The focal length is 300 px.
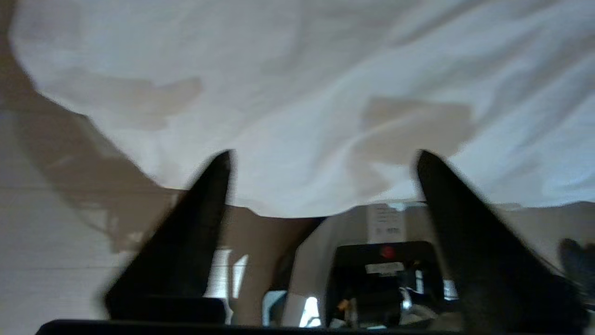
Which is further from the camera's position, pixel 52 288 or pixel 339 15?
pixel 52 288

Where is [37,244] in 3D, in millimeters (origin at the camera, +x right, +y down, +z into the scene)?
(-658, 180, 757)

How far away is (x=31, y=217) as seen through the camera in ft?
2.48

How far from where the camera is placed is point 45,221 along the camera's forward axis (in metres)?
0.76

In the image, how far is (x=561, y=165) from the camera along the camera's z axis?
1.359ft

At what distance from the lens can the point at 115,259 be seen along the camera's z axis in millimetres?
797

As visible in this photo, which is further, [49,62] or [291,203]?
[291,203]

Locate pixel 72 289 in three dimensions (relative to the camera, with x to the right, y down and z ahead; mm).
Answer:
(-583, 301, 775)

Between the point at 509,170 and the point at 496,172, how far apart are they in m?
0.02

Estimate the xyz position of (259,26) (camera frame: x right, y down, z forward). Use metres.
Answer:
(-0.040, -0.148, 0.307)

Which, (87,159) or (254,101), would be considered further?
(87,159)

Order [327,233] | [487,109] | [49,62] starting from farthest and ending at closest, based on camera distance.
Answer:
[327,233] > [487,109] > [49,62]

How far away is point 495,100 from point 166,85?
1.265ft

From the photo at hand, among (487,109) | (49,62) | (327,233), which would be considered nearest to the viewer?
(49,62)

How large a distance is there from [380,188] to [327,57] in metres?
0.19

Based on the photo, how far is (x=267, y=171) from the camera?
38.6 cm

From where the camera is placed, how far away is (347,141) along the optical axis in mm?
359

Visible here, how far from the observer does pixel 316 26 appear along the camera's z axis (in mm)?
318

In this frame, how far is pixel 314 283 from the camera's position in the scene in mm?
708

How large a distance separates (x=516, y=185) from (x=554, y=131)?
0.276ft

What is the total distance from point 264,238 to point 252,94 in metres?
0.63

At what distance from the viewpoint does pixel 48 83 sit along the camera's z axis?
303 millimetres

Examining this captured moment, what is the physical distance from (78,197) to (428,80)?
0.86 metres
